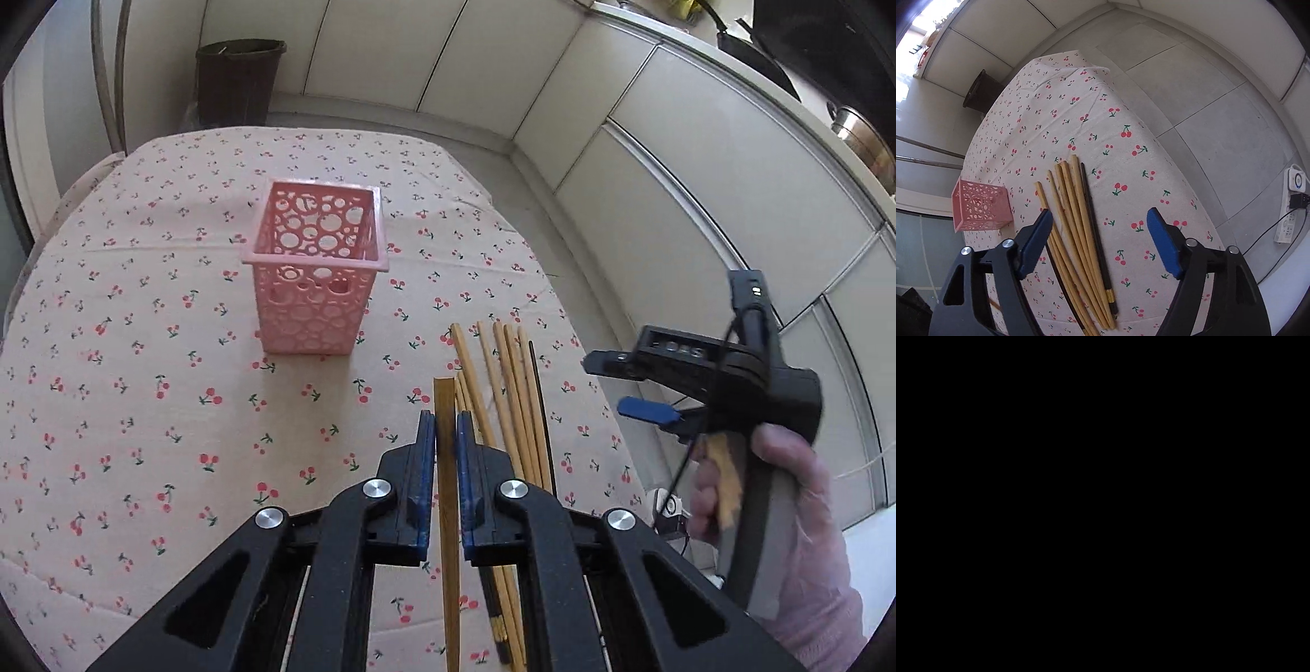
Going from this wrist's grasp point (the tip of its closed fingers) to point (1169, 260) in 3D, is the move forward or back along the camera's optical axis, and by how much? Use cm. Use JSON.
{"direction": "back", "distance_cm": 6.2}

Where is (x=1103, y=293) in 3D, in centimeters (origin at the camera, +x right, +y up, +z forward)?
(0.3, -14.3, 14.5)

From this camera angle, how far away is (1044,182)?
22.1 centimetres

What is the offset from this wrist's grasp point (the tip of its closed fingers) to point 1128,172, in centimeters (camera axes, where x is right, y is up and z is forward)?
(2.9, 3.4, 4.0)

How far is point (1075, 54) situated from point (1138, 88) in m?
0.25

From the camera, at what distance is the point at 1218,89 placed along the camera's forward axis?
351mm

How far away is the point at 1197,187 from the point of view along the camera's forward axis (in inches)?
13.88

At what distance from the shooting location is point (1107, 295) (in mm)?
145

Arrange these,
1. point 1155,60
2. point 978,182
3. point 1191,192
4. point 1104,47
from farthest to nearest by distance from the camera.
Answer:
point 1104,47
point 1155,60
point 978,182
point 1191,192

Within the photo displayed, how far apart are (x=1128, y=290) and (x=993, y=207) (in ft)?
0.78

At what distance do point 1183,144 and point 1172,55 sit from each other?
1.228 feet

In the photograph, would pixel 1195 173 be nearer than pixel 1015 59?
Yes

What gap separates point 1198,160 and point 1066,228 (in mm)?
363

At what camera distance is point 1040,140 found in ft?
0.80

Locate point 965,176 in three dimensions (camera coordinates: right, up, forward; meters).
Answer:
(-0.475, -0.018, 0.413)

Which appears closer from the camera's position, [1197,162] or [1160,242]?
[1160,242]

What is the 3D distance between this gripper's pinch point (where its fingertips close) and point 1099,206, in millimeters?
48

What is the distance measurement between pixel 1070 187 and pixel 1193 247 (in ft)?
0.51

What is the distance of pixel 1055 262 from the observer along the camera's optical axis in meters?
0.18

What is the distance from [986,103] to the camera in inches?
27.47

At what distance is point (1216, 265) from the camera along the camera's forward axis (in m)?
0.05

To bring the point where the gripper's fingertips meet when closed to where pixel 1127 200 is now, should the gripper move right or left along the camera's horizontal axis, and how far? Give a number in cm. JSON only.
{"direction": "right", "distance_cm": 2.7}

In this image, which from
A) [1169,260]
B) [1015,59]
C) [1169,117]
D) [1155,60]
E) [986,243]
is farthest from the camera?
[1015,59]

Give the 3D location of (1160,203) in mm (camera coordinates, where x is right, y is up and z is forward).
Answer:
(59, -32, 148)

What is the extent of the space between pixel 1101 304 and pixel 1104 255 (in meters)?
0.07

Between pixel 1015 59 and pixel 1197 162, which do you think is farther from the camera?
pixel 1015 59

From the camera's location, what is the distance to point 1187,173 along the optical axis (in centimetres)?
37.1
